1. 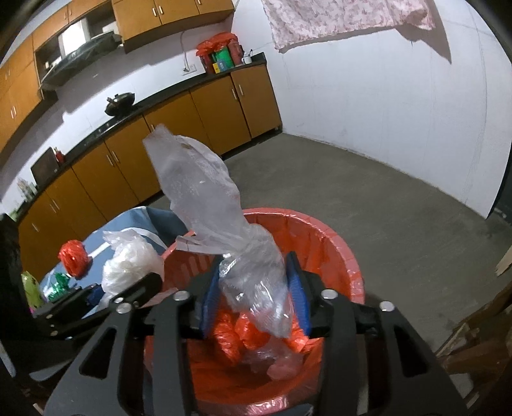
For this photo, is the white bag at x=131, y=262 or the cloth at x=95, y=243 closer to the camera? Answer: The white bag, I think.
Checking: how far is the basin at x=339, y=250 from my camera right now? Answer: The camera is 204 mm from the basin at x=339, y=250.
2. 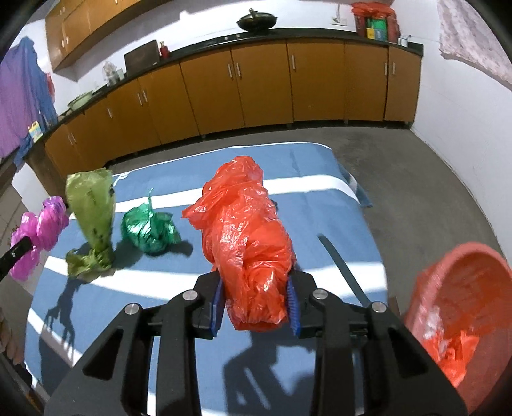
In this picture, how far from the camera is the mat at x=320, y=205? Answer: Estimated at 215 mm.
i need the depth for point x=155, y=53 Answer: I'd say 1271 mm.
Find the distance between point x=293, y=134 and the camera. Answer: 1400 mm or so.
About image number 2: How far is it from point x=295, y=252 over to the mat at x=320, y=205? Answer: Roughly 67 mm.
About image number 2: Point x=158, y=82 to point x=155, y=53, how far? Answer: The distance is about 616 mm.
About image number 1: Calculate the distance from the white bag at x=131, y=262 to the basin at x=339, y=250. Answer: Looks like 206 mm.
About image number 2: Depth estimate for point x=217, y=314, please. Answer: 72 mm.
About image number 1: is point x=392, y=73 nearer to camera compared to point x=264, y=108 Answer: Yes.
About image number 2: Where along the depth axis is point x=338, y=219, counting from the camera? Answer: Approximately 197 mm.
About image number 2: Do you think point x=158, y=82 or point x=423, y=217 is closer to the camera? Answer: Point x=423, y=217, by the look of it.
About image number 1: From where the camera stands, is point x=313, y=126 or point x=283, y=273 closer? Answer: Should be point x=283, y=273.
